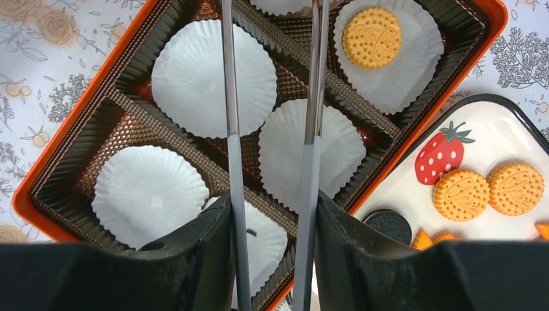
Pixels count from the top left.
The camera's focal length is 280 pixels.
Prompt: Find x, y, z, in millimeters, such that the round cookie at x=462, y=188 is at the fingertip point plus (x, y, z) along the camera axes x right, y down, z forward.
Response: [166, 8, 97]

